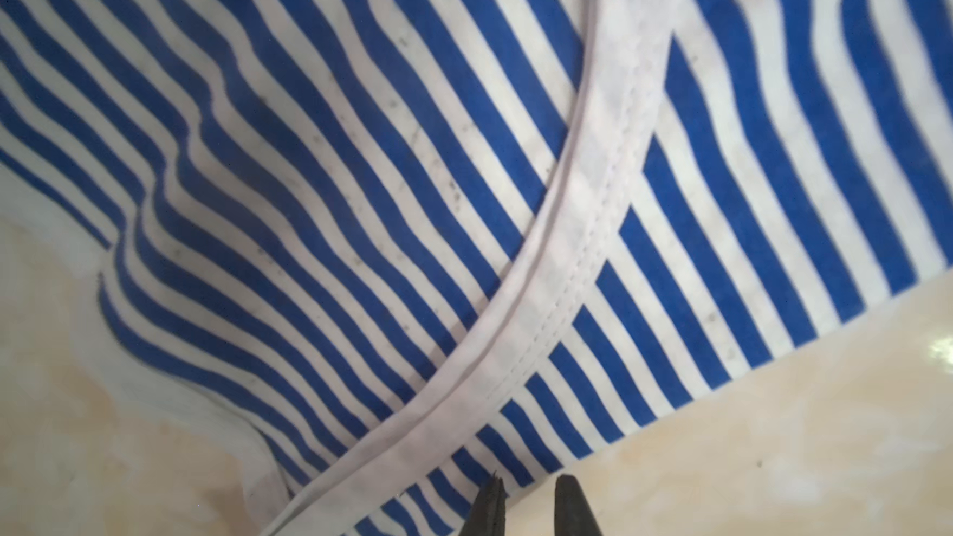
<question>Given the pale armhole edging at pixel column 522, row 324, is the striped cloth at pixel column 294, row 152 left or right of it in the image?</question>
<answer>left</answer>
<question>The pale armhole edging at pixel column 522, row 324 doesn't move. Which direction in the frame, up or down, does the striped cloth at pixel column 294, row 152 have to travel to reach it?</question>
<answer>down</answer>
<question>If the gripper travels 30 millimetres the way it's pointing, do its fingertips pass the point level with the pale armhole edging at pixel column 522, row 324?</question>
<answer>yes</answer>
